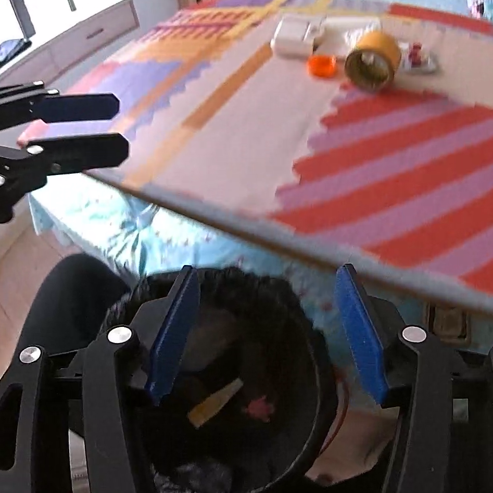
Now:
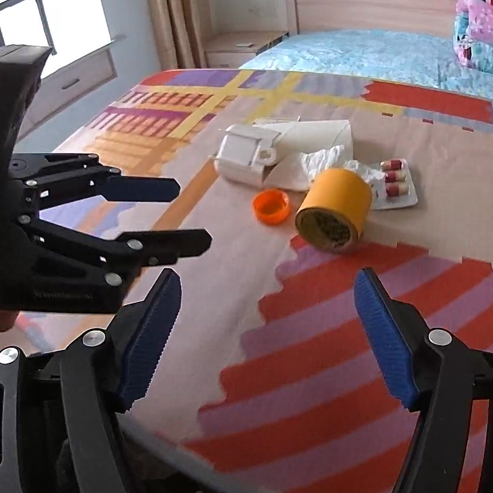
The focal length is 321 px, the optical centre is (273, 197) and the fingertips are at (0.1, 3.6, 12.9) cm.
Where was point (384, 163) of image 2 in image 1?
[408, 45]
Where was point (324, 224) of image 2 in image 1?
[368, 65]
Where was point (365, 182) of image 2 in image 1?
[396, 45]
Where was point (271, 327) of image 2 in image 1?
[331, 134]
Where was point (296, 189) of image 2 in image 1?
[341, 55]
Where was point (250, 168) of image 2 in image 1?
[302, 42]
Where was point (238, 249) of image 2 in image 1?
[299, 90]
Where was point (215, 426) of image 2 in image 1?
[292, 201]
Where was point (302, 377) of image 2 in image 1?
[362, 164]
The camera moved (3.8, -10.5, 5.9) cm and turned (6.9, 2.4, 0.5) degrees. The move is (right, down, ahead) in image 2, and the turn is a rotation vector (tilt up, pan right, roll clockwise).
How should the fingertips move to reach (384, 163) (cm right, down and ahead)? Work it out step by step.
Same point in image 1: (408, 45)
Lens distortion: too large to triangulate
Estimated depth ≈ 28.1 cm
Right of the camera ≈ 10.3 cm
Down from the camera ≈ -3.1 cm
From the fingertips = (right, down, depth) - fingertips = (10.3, -3.1, 28.1) - (0.1, 3.6, 12.9) = (10.2, -6.7, 15.2) cm
Between the fingers? no
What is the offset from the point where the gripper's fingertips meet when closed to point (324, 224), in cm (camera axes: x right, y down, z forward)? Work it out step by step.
Same point in image 1: (368, 65)
Lens distortion: too large to triangulate
Estimated depth ≈ 23.3 cm
Right of the camera = (x - centre x) * depth / focal length = (324 - 273) * 23.3 / 321 = 3.7 cm
Down from the camera = (y - centre y) * depth / focal length = (224 - 197) * 23.3 / 321 = 2.0 cm
From the fingertips = (right, down, depth) - fingertips = (3.7, 2.0, 23.3) - (0.1, 3.6, 12.9) = (3.6, -1.6, 10.4) cm
Between the fingers? no
